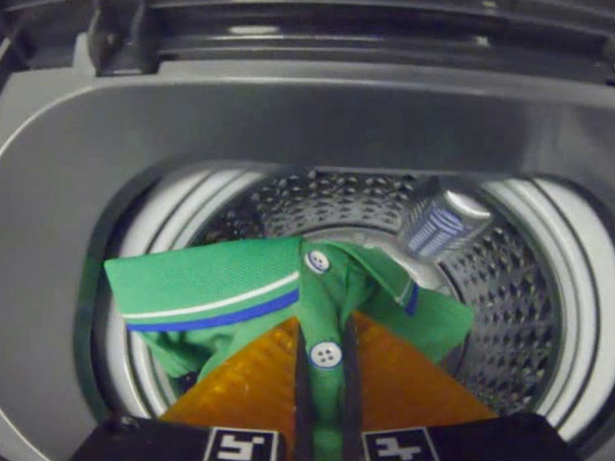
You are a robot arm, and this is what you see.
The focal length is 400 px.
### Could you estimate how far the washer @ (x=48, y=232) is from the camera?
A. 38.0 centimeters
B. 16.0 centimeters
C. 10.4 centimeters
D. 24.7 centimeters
B. 16.0 centimeters

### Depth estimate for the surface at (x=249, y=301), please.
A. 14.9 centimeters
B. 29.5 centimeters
A. 14.9 centimeters

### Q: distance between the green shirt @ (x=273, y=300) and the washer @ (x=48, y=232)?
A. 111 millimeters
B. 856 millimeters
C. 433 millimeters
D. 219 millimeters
A. 111 millimeters

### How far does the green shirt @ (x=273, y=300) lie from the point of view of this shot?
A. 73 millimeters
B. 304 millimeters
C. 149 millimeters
C. 149 millimeters

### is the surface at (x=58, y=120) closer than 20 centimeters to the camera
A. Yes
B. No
A. Yes

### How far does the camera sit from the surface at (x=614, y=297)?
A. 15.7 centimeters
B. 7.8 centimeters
A. 15.7 centimeters

